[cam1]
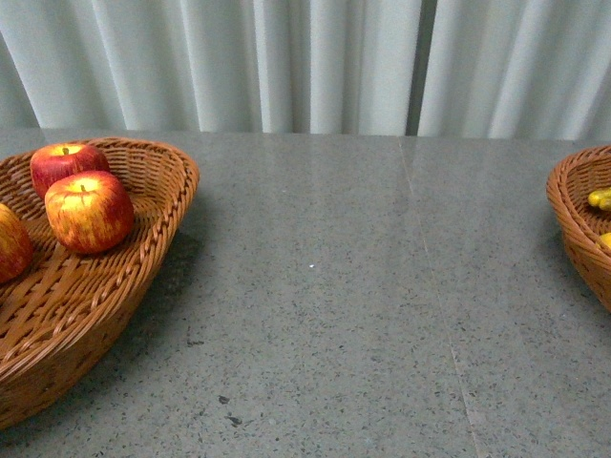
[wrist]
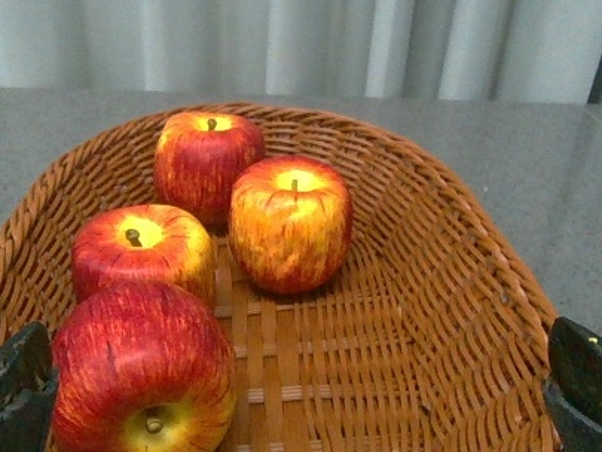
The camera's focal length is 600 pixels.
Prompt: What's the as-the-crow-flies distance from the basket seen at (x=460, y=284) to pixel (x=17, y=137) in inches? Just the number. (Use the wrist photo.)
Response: 16.3

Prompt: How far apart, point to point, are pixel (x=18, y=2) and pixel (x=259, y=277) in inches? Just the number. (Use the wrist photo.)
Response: 17.9

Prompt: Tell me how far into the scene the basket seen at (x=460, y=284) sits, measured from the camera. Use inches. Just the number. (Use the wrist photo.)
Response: 11.5

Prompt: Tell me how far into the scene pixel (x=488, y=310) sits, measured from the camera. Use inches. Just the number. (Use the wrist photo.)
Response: 10.5

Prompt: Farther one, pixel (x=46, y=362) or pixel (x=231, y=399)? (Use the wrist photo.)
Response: pixel (x=231, y=399)

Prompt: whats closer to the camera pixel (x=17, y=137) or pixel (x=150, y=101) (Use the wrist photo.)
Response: pixel (x=17, y=137)

